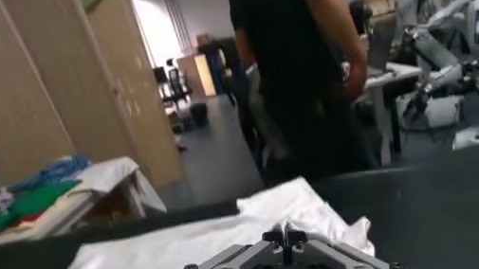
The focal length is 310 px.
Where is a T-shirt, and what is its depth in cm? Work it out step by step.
Pixel: (299, 67)
Opposite edges: (253, 48), (314, 20)
Size in the image = √((314 - 253)² + (48 - 20)²) = 67 px
Real size ≈ 23.0 cm
Depth = focal length · real size / size in the image = 310 · 23.0 / 67 = 106.4 cm
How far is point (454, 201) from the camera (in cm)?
51.9
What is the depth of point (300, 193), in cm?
66.6
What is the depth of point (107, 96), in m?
2.167
